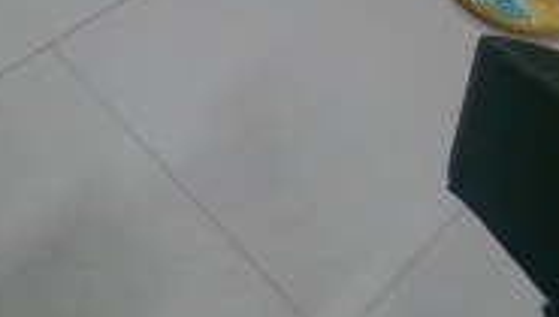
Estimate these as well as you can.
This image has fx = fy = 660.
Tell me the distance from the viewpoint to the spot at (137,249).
Roughly 0.135 meters from the viewpoint.

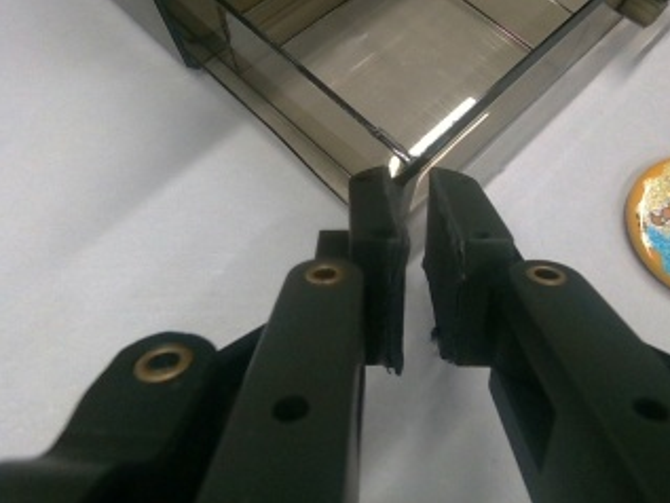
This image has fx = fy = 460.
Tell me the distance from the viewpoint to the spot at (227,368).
Roughly 0.063 meters from the viewpoint.

